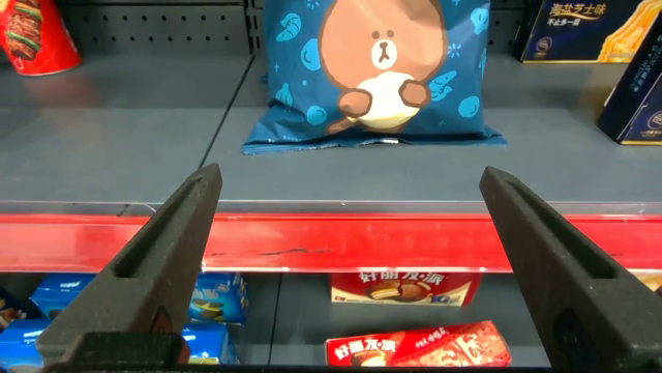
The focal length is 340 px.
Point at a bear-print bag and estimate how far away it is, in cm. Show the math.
Location: (378, 61)
Edge pixels: (268, 76), (484, 67)
Apparent size = √((484 − 268)² + (76 − 67)²) = 216 px
Physical size ≈ 17.2 cm
Depth = focal length × physical size ÷ apparent size = 340 × 17.2 ÷ 216 = 27.1 cm
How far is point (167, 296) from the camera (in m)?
0.081
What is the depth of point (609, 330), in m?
0.065
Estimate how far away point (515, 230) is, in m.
0.101
